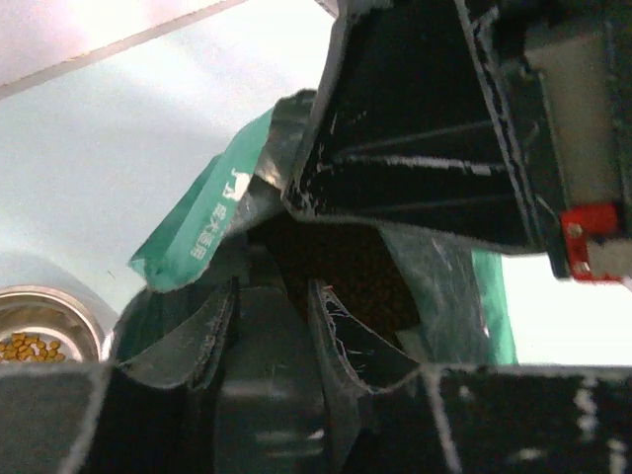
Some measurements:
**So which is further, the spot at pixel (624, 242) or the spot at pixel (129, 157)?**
spot at pixel (129, 157)

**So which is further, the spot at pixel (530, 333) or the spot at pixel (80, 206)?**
spot at pixel (530, 333)

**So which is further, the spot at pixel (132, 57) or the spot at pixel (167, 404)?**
spot at pixel (132, 57)

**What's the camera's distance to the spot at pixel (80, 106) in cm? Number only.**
45.5

